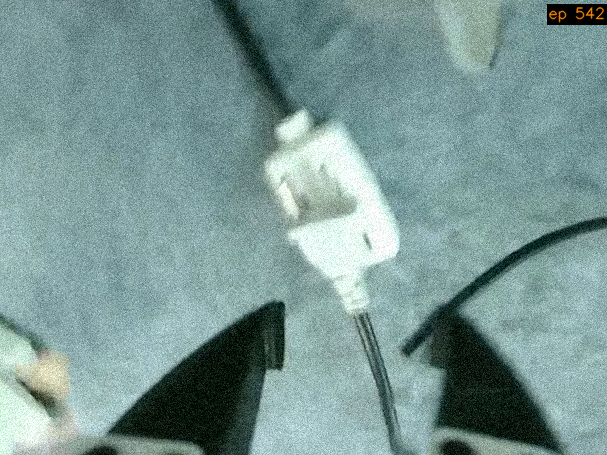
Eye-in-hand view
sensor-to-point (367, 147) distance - 147 millimeters
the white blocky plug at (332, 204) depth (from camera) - 142 millimeters
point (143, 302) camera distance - 200 millimeters
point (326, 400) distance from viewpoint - 212 millimeters
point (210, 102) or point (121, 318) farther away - point (121, 318)
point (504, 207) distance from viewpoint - 150 millimeters
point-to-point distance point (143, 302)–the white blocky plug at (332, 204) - 112 millimeters
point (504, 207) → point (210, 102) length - 109 millimeters
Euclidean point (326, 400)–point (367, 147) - 131 millimeters
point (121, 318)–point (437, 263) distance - 149 millimeters
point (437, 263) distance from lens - 165 millimeters
